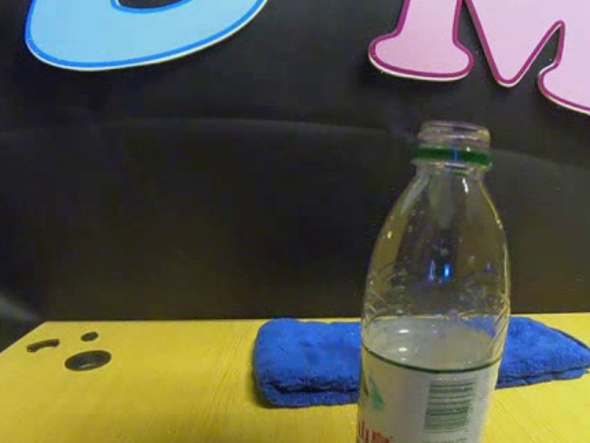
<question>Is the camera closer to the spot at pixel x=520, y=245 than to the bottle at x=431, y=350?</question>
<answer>No.</answer>
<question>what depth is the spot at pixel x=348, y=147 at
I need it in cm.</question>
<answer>Approx. 44.8 cm.</answer>
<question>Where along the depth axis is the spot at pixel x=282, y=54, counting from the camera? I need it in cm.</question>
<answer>Approx. 41.6 cm.</answer>
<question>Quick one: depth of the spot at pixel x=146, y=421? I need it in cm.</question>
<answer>Approx. 30.4 cm.</answer>
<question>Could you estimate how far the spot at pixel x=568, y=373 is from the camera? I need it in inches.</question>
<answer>Approx. 13.6 in.</answer>
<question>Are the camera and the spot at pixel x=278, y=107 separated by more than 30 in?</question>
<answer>No.</answer>
